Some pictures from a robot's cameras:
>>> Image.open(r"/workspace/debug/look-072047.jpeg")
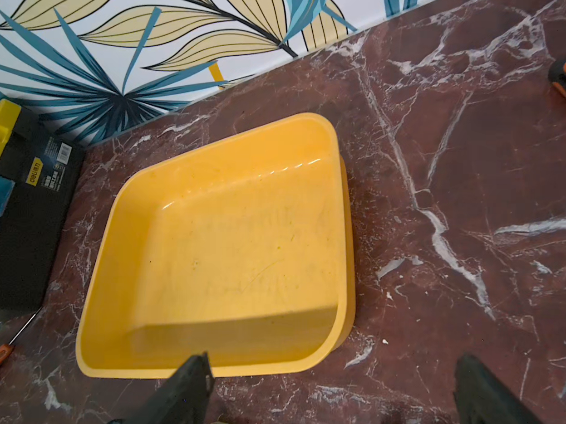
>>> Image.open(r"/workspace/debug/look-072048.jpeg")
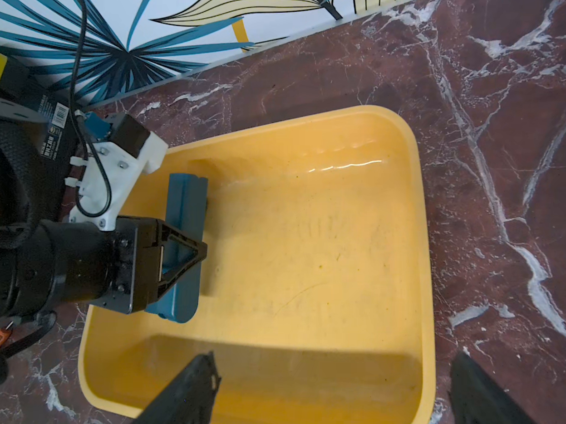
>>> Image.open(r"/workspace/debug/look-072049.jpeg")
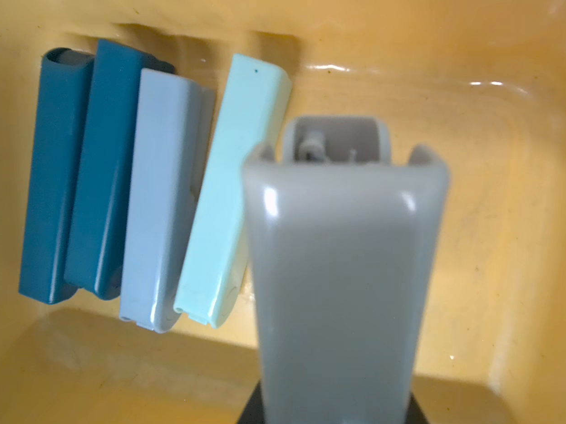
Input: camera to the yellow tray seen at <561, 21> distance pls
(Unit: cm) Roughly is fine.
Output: Approx. 10 cm
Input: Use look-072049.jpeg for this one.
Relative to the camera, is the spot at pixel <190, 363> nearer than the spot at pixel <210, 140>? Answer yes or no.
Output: No
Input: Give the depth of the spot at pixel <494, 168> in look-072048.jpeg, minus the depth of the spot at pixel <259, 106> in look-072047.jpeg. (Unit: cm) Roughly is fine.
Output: -25 cm
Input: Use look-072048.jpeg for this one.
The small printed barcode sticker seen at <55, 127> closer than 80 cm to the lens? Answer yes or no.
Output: Yes
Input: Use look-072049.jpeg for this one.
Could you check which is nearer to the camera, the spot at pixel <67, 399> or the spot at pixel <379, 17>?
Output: The spot at pixel <379, 17>
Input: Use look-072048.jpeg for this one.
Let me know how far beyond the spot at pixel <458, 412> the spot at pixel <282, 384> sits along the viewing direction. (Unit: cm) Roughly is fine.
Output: Approx. 22 cm
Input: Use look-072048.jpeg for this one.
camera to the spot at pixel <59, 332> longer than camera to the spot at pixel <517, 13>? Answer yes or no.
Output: Yes
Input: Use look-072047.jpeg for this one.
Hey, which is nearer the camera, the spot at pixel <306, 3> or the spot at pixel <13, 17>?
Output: The spot at pixel <306, 3>
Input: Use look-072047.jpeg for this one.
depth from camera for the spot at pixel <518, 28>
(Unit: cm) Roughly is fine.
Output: Approx. 32 cm
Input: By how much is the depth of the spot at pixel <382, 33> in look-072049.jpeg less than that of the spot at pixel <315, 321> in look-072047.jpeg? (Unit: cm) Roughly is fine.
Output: 20 cm
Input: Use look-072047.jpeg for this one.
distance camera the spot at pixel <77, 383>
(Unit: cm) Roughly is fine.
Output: Approx. 50 cm
